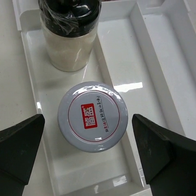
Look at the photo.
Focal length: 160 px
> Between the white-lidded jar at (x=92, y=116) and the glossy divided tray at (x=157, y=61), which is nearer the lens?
The white-lidded jar, it seems.
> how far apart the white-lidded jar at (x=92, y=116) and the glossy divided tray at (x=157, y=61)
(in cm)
Straight line: 16.1 cm.
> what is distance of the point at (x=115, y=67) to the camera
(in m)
About 0.258 m.
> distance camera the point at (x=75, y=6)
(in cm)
13.6 cm from the camera.
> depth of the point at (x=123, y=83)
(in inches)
It's about 10.0 in away.
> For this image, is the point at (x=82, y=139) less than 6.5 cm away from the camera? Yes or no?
No.
